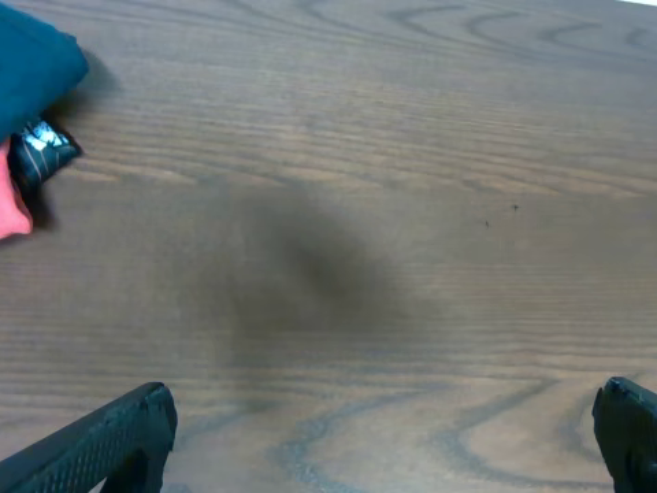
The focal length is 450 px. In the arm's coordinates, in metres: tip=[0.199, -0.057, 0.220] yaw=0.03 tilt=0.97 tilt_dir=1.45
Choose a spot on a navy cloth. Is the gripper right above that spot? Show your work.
Navy cloth: pixel (17, 66)
Where the gripper would land: (309, 461)
Offset right in the picture ≈ -0.225 m
Offset up in the picture ≈ 0.237 m
Picture right, in the arm's axes = (cos(yaw), sin(yaw)) = (cos(0.03), sin(0.03)) = (1.000, 0.030)
Picture up, in the arm's axes = (-sin(yaw), cos(yaw)) = (-0.030, 1.000)
Move = offset right × picture right + offset up × picture up = -0.225 × (1.000, 0.030) + 0.237 × (-0.030, 1.000) = (-0.232, 0.230) m
New position = tip + move = (0.199, -0.057) + (-0.232, 0.230) = (-0.033, 0.173) m
Distance to move = √((-0.232)² + 0.230²) = 0.327 m
Lined up (within 0.02 m)? 0.327 ≥ 0.02, so no
